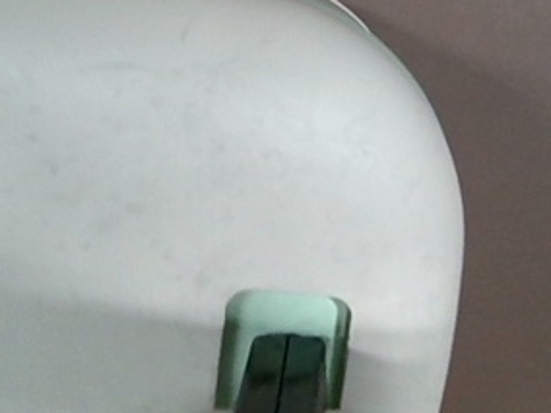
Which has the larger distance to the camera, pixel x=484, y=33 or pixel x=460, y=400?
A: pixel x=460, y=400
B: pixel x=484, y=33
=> A
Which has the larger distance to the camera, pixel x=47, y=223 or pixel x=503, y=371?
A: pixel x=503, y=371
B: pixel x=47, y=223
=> A
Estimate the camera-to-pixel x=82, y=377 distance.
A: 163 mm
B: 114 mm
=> A
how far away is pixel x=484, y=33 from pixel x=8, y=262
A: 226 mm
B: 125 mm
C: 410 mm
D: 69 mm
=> A
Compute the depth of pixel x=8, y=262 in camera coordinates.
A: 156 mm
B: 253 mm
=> A
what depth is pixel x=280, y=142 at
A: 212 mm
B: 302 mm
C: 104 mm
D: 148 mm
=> D
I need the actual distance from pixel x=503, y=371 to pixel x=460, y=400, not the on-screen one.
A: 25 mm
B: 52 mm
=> A
